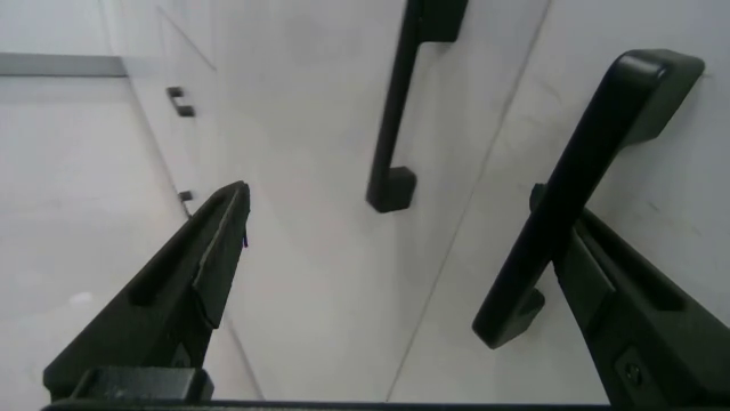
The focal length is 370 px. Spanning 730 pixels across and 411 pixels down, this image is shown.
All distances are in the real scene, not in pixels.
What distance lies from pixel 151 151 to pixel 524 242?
1.49 m

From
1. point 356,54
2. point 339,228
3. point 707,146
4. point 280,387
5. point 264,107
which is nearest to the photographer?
point 707,146

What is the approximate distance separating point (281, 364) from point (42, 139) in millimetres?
1391

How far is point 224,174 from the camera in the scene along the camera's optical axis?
496 millimetres

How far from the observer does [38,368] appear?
679 mm

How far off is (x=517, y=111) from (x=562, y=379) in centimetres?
9.9

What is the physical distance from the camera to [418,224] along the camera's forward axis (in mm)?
180

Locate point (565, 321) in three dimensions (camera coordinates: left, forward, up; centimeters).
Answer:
(-7.3, 13.3, -4.2)

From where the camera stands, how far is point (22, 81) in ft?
5.23

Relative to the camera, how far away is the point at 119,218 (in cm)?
103.5

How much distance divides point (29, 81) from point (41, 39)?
21.5 centimetres

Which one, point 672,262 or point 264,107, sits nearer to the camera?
point 672,262

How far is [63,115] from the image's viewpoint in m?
1.44

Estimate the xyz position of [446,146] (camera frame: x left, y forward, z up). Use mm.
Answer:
(-35, 157, 24)

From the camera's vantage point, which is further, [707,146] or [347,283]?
[347,283]

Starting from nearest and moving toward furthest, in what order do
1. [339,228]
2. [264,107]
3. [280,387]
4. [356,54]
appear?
[356,54], [339,228], [264,107], [280,387]

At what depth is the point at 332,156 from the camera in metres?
0.23

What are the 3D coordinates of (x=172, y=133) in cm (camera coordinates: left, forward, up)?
(44.3, 86.9, 16.7)

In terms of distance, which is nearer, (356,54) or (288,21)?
(356,54)

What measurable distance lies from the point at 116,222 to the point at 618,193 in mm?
1181

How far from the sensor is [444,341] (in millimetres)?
185

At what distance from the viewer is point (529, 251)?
0.11m

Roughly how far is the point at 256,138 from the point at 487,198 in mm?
259
